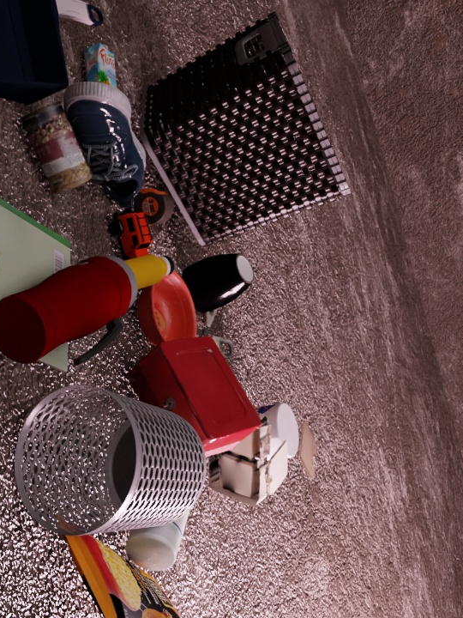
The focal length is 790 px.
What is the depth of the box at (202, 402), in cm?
108.4
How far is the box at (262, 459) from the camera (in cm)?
119.2
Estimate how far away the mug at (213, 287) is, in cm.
130.6
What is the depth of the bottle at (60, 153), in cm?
101.1
